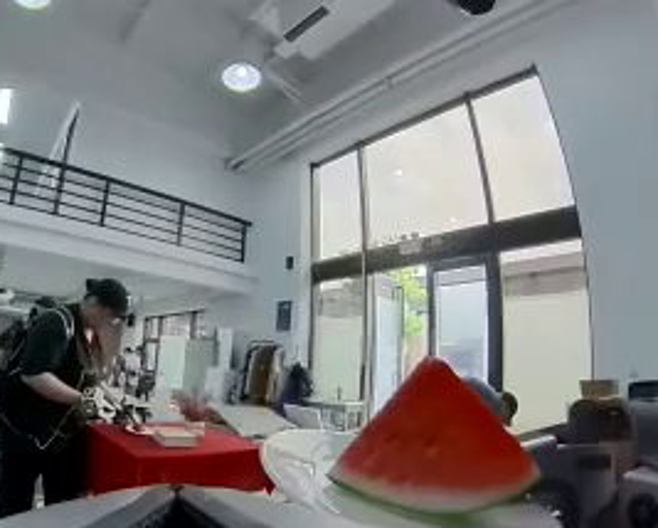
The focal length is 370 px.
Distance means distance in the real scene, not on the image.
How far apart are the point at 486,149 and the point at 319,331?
3194mm

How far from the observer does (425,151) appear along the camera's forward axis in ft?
17.111

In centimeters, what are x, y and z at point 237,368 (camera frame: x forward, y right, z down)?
(554.0, -134.1, 163.2)

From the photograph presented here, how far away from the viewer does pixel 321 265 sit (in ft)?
18.547

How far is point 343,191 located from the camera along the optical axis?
19.116ft

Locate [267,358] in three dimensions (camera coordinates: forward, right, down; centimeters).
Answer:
(512.9, -81.2, 133.2)

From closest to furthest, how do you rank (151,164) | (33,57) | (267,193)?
(33,57)
(151,164)
(267,193)

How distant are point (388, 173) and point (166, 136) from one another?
3.484 metres

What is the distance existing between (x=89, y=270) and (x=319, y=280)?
10.922 ft

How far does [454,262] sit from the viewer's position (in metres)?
4.700

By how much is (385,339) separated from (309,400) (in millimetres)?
1260

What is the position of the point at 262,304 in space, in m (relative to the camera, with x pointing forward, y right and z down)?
(5.811, -1.011, 0.635)

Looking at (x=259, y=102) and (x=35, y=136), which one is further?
(x=259, y=102)

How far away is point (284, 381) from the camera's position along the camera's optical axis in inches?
194.82

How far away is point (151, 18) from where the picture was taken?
4.101 m

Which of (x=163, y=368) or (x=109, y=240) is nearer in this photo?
(x=109, y=240)

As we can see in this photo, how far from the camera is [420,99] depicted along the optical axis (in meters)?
5.231

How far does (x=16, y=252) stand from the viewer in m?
3.520

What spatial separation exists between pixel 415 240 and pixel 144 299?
14.095ft

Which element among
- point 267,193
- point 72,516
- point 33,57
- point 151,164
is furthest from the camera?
point 267,193

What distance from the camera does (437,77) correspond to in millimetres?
4935

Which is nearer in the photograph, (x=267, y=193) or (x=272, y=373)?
(x=272, y=373)

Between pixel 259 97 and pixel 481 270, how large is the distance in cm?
416.3
